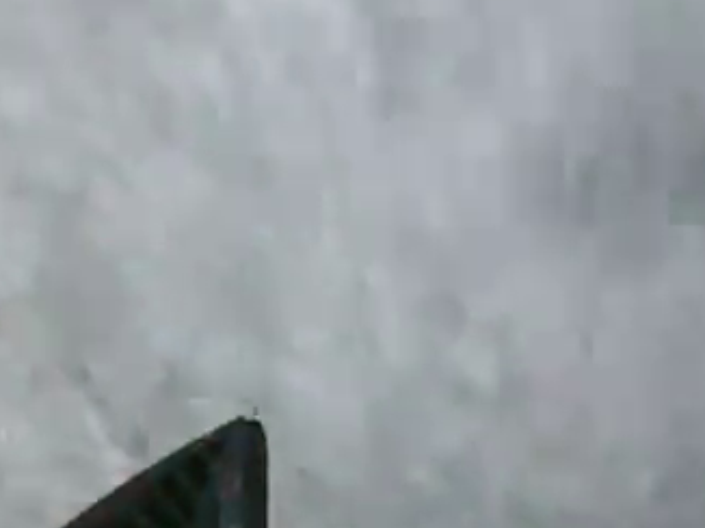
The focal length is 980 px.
the surface at (150, 288) depth (from camera) (m): 0.202
the surface at (55, 128) depth (m): 0.187
distance camera to the surface at (225, 236) (m): 0.197
the surface at (574, 126) depth (m): 0.186
depth to the surface at (634, 102) (m): 0.184
spatial distance the surface at (664, 308) to the surface at (634, 102) (m): 0.045
the surface at (24, 195) range from camera (m): 0.194
the surface at (664, 308) depth (m): 0.203
